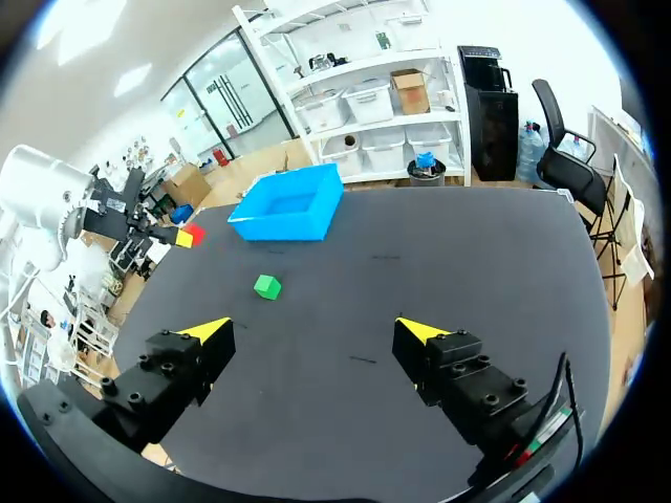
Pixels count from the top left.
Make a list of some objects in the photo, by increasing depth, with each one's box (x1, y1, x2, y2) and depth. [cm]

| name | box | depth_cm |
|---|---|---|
| green cube | [254, 275, 282, 301] | 35.0 |
| blue plastic bin | [228, 163, 344, 241] | 53.0 |
| cardboard box | [391, 69, 430, 114] | 94.0 |
| clear plastic storage box | [343, 79, 394, 124] | 107.8 |
| trash can | [408, 153, 446, 187] | 120.7 |
| clear plastic storage box | [296, 89, 349, 133] | 123.9 |
| clear plastic storage box | [406, 123, 452, 166] | 125.7 |
| clear plastic storage box | [362, 127, 406, 173] | 135.3 |
| clear plastic storage box | [321, 134, 363, 178] | 152.7 |
| cardboard box | [161, 163, 211, 210] | 291.6 |

